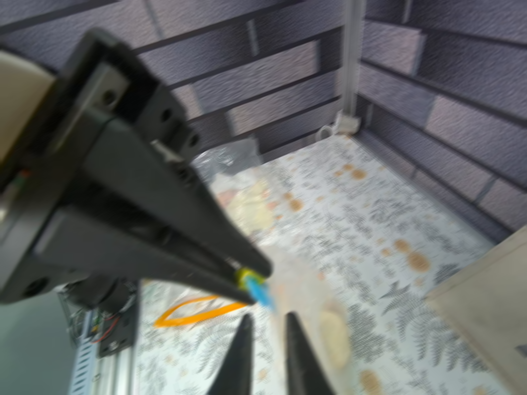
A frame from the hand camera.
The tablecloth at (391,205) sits five hundred forty-two millimetres from the camera.
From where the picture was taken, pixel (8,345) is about four hundred eighty-nine millimetres away.
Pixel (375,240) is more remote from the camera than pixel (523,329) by two hundred twenty-four millimetres.
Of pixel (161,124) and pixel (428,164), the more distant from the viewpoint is pixel (428,164).
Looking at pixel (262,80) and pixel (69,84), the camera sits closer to pixel (69,84).
